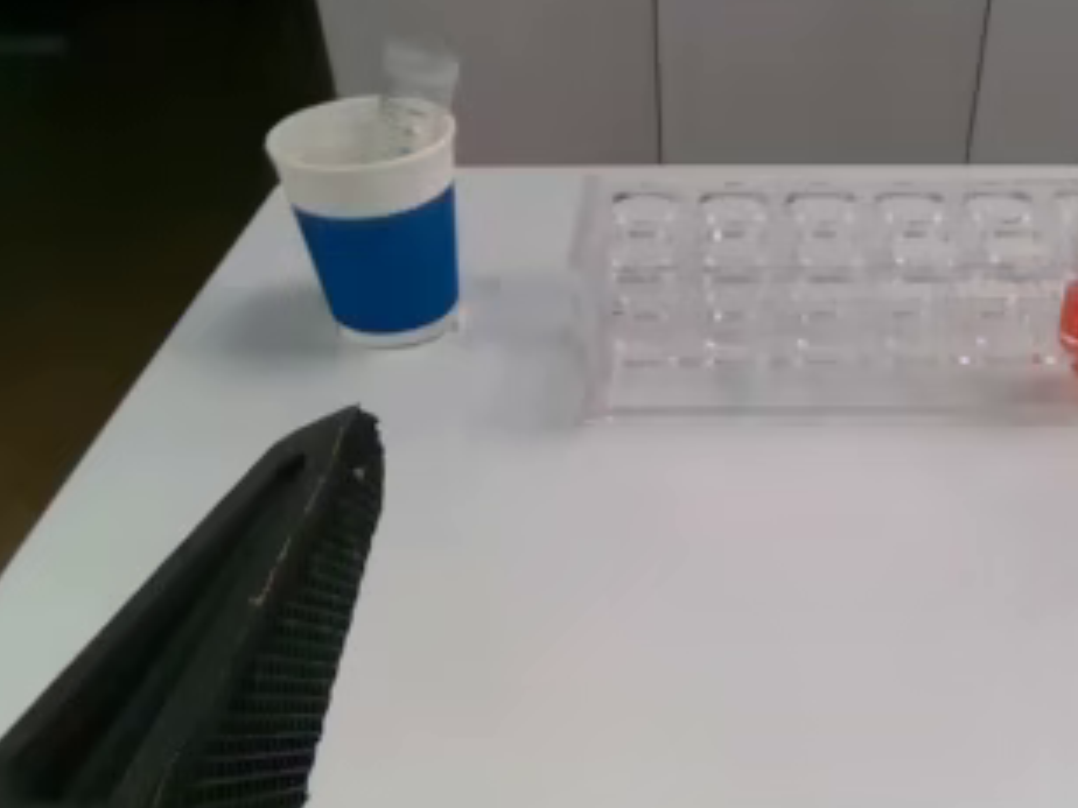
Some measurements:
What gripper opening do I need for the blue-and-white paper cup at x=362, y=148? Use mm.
63 millimetres

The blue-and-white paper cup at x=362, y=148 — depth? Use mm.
498 millimetres

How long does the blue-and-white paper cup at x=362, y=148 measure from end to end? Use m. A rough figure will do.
0.11 metres

